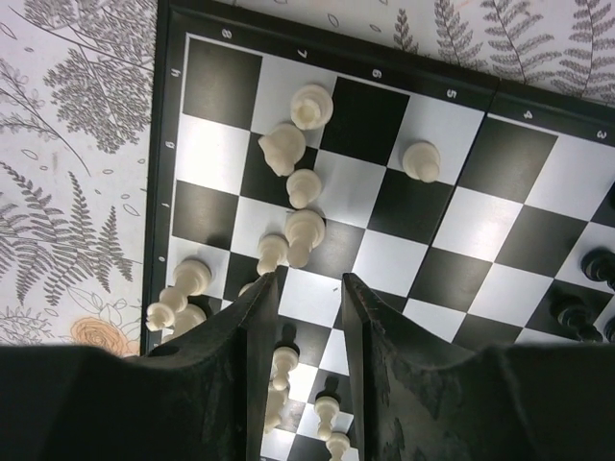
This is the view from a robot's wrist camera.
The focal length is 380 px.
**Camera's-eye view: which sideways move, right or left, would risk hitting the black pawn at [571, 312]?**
right

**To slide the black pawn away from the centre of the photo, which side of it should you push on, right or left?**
left

